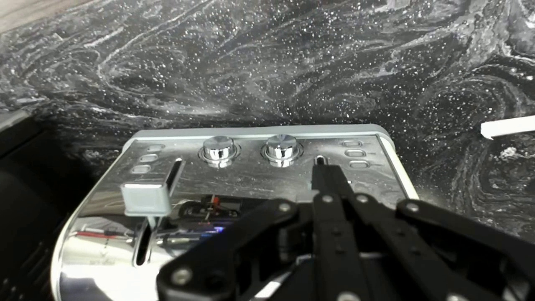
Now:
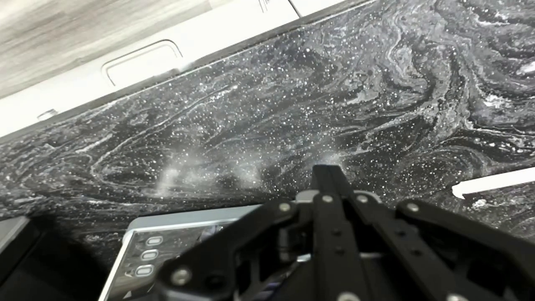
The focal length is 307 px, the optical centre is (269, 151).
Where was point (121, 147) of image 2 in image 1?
[131, 44]
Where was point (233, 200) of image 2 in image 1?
[241, 121]
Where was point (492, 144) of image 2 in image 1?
[530, 78]
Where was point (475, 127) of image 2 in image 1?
[512, 53]
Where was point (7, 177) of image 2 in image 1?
[12, 70]
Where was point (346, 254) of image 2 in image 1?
on the gripper
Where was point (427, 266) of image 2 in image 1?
on the gripper
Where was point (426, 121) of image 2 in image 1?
[459, 42]
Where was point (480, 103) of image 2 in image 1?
[521, 24]
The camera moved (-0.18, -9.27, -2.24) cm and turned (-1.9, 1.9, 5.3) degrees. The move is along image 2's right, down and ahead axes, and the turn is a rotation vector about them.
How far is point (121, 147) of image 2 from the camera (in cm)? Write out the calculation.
Match in image 1: (131, 44)
Lens distortion: small
With the camera's turn undone = (131, 44) rotated by (1.9, -1.9, -5.3) degrees = (107, 45)
Shift in y = 45 - 147 = -102 px
Pixels from centre = 45 - 151 = -106 px
Depth = (focal length * move down - pixels from centre * move ahead) / shift = (307 * (-9.27) - (-106) * (-2.24)) / (-102) = (-2845.89 - 237.44) / (-102) = -3083.33 / (-102) = 30.2 cm
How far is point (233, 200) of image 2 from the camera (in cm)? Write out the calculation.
Match in image 1: (241, 121)
Lens distortion: small
With the camera's turn undone = (241, 121) rotated by (1.9, -1.9, -5.3) degrees = (227, 114)
Shift in y = 114 - 200 = -86 px
Pixels from centre = 114 - 151 = -37 px
Depth = (focal length * move down - pixels from centre * move ahead) / shift = (307 * (-9.27) - (-37) * (-2.24)) / (-86) = (-2845.89 - 82.88) / (-86) = -2928.77 / (-86) = 34.1 cm
